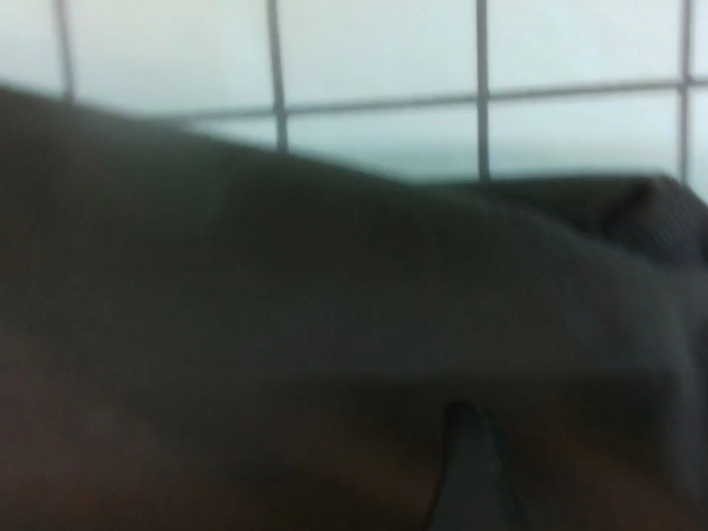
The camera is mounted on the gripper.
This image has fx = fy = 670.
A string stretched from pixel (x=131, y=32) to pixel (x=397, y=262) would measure eighty millimetres.
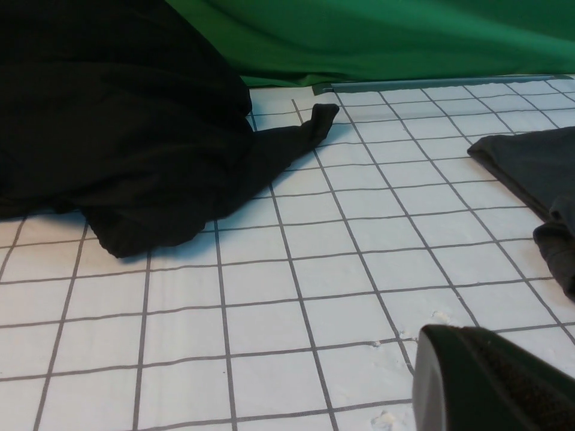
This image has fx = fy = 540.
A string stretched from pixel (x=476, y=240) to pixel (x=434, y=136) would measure one hundred fifty-nine millimetres.
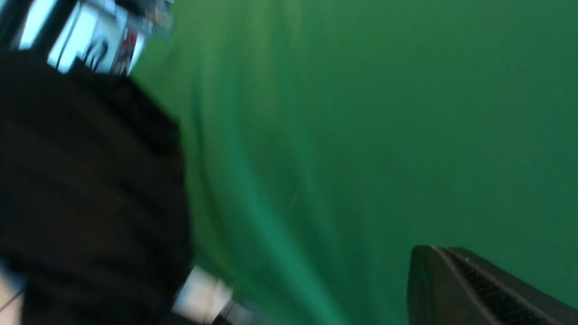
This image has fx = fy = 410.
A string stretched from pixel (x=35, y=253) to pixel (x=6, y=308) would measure forty-seven millimetres.
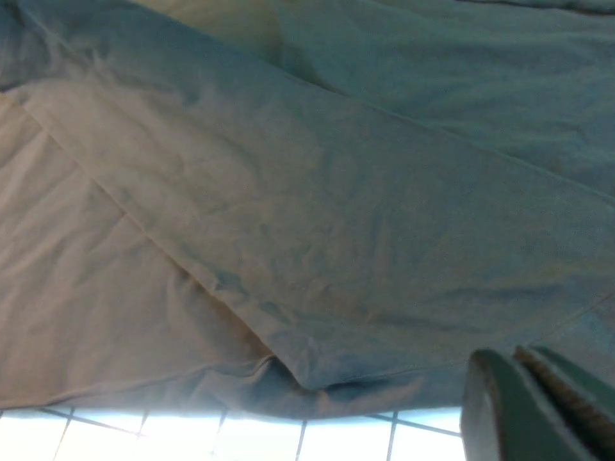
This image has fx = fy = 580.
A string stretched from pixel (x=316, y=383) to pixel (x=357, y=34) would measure two hundred seventy millimetres.
